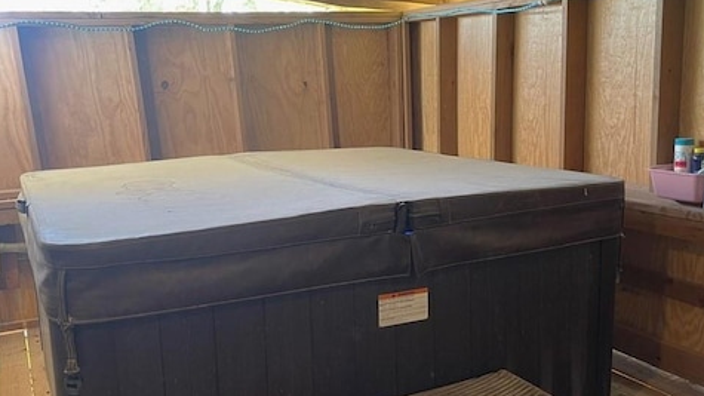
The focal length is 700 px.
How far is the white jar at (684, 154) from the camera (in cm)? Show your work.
Endpoints: (684, 137), (682, 172)
True size ≈ 14.4 cm
Size in pixels = √((684 - 682)² + (172 - 137)²) = 35 px
Distance = focal length · true size / size in pixels = 700 · 14.4 / 35 = 288.0 cm
